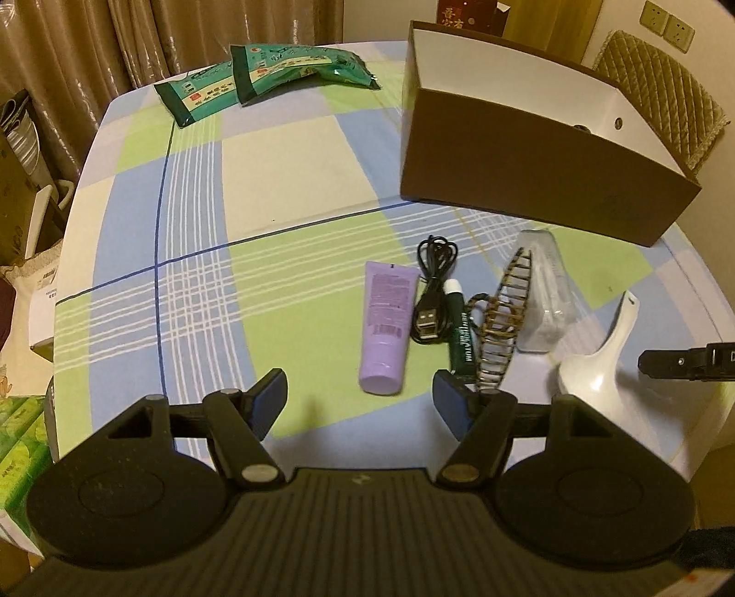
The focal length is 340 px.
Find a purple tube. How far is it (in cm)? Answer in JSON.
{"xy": [386, 326], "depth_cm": 22.2}
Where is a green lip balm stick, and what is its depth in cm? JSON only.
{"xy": [462, 340], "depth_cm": 23.7}
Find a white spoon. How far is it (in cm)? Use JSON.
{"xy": [597, 363], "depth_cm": 22.3}
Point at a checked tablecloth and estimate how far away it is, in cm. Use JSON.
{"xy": [285, 175], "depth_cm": 33.2}
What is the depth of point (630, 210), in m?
0.278
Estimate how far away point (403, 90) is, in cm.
42.4
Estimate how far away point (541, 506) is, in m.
0.046
